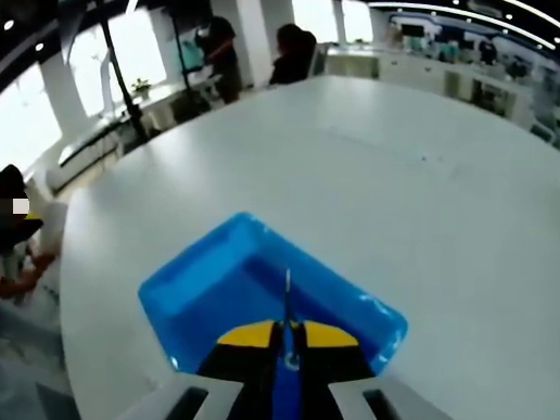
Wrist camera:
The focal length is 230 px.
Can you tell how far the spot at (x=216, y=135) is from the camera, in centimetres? 53.5 cm
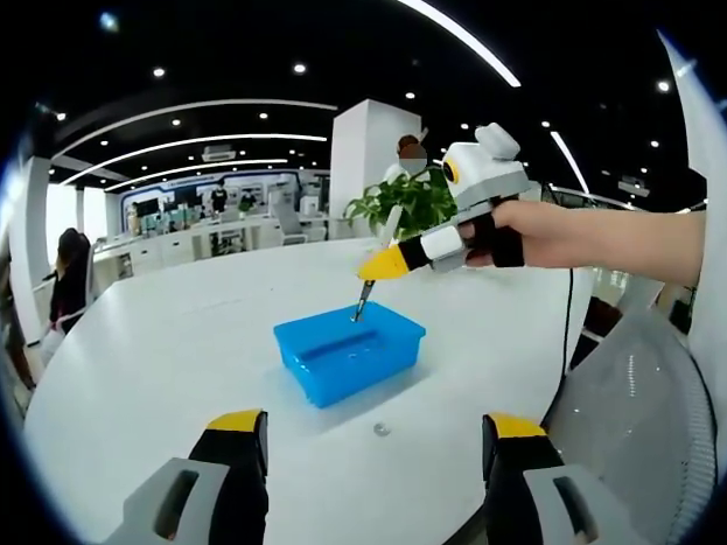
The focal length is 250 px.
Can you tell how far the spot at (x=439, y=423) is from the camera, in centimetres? 21.6 cm
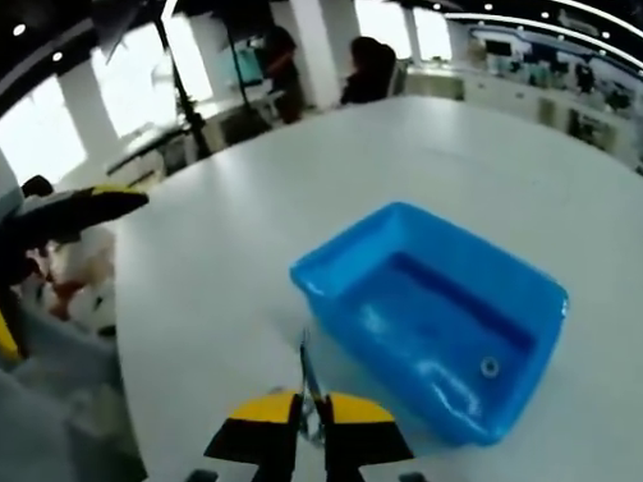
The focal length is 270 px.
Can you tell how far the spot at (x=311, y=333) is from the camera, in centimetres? 20.8 cm
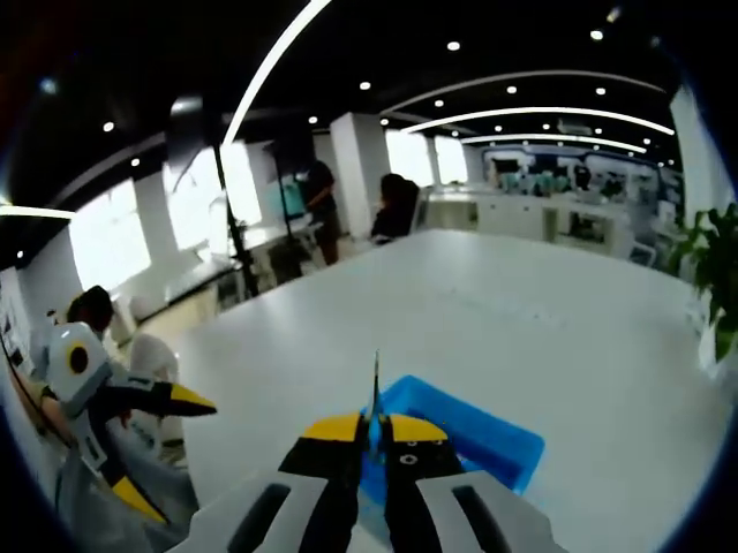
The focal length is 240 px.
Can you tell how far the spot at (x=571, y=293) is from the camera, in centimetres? 43.3 cm
